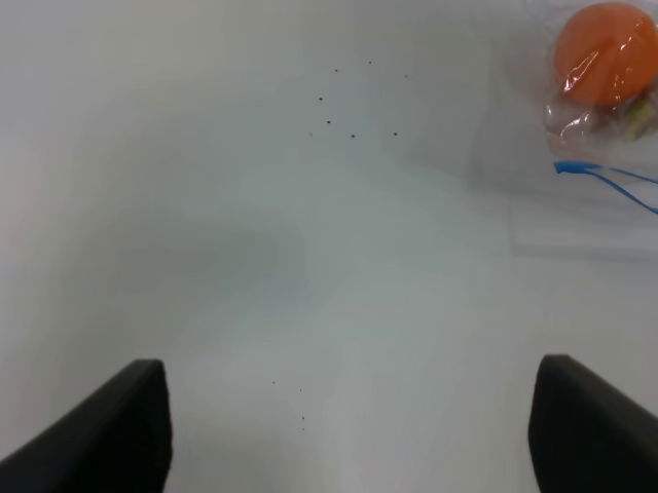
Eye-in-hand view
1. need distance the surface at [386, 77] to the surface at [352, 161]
3.3in
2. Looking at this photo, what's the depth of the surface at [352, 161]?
17.8in
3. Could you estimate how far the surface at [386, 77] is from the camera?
19.2in
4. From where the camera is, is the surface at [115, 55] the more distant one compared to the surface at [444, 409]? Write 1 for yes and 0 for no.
1
